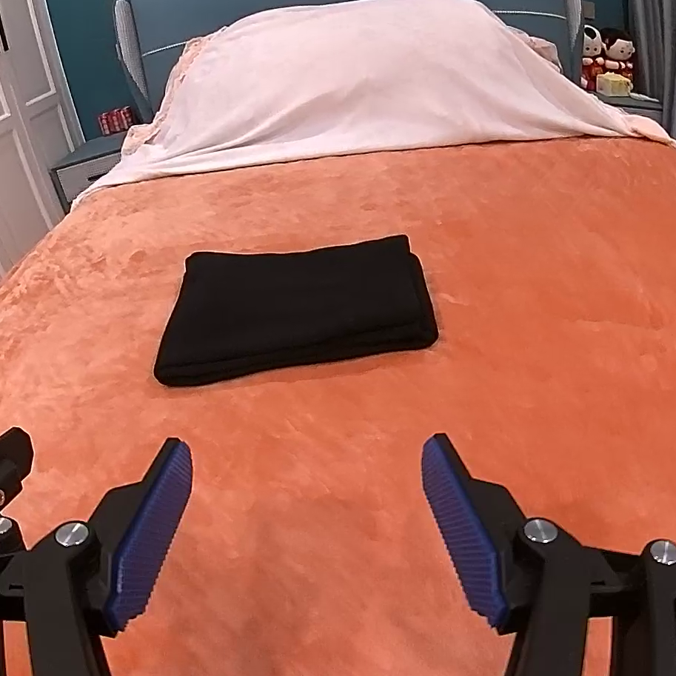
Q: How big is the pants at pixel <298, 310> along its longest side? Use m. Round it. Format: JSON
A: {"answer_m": 0.31}
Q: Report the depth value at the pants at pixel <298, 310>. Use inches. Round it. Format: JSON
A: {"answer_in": 20}
